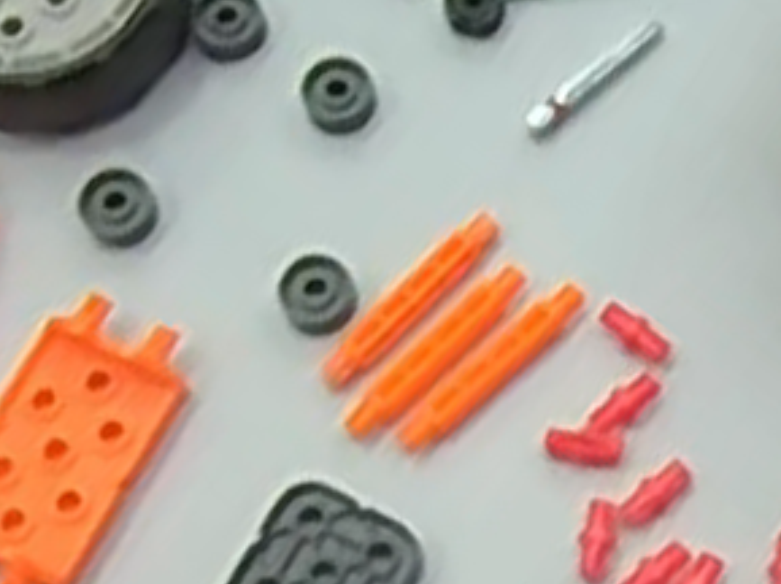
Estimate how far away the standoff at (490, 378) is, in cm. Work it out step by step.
Edge pixels: (402, 447), (580, 288)
Real span ~ 3.9 cm
Span in the image = sqrt((580 - 402)**2 + (447 - 288)**2) = 239 px
Focal length ~ 2030 px
Distance from the camera = focal length * real span / span in the image = 2030 * 3.9 / 239 = 33.1 cm
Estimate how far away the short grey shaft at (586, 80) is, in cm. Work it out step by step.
Edge pixels: (526, 133), (660, 22)
Real span ~ 3.0 cm
Span in the image = sqrt((660 - 526)**2 + (133 - 22)**2) = 174 px
Distance from the camera = focal length * real span / span in the image = 2030 * 3.0 / 174 = 35.0 cm
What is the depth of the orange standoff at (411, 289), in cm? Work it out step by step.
Edge pixels: (324, 382), (495, 217)
Real span ~ 3.9 cm
Span in the image = sqrt((495 - 324)**2 + (382 - 217)**2) = 238 px
Distance from the camera = focal length * real span / span in the image = 2030 * 3.9 / 238 = 33.3 cm
